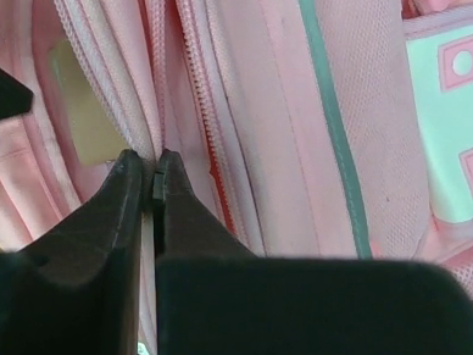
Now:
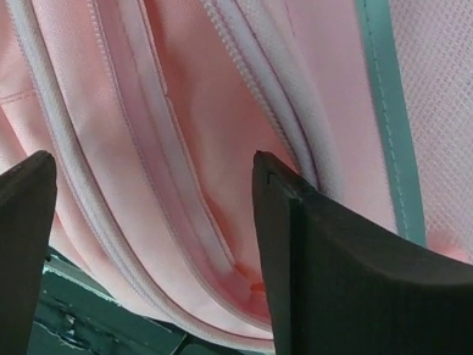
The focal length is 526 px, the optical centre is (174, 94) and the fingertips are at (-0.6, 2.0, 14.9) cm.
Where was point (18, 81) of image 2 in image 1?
[5, 147]
